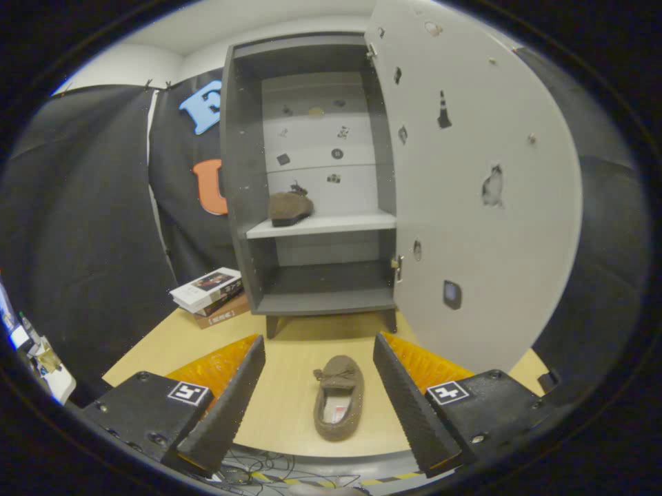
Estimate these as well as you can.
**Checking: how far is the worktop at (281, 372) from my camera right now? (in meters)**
0.424

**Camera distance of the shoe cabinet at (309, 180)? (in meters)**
0.670

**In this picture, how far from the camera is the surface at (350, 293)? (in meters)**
0.554

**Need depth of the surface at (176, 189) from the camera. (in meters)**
0.818

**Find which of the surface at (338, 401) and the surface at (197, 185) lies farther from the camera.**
surface at (197, 185)

